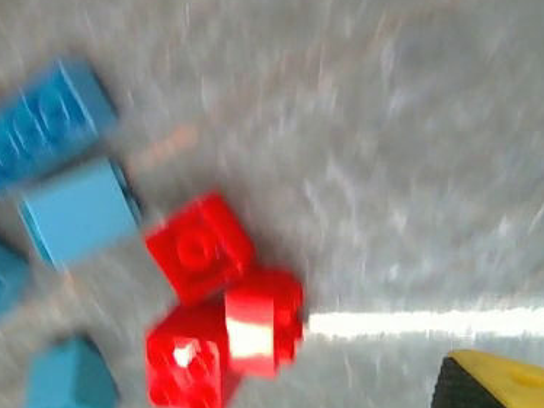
In this image, is the red lego near 202,249 less than 0.2 meters from the tips of the fingers? Yes or no?
Yes
